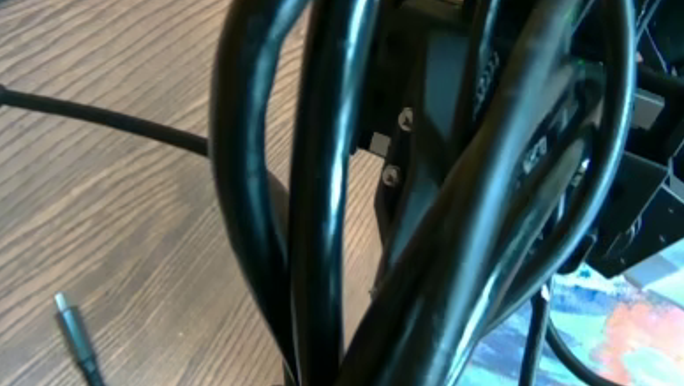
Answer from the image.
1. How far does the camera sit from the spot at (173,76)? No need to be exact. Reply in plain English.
Relative to the camera, the spot at (173,76) sits at a depth of 513 millimeters.
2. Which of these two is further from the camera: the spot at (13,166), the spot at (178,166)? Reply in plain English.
Of the spot at (13,166) and the spot at (178,166), the more distant from the viewpoint is the spot at (178,166).
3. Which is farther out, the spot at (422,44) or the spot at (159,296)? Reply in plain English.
Between the spot at (422,44) and the spot at (159,296), the more distant from the lens is the spot at (159,296).
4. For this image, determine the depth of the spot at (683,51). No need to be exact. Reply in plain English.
Relative to the camera, the spot at (683,51) sits at a depth of 214 millimeters.
